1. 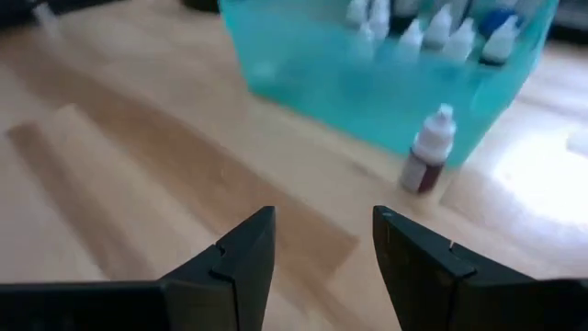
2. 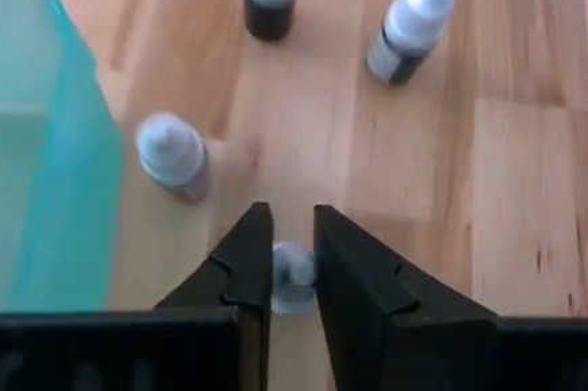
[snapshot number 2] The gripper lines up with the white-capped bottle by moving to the left.
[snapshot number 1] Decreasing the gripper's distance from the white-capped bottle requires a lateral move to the right.
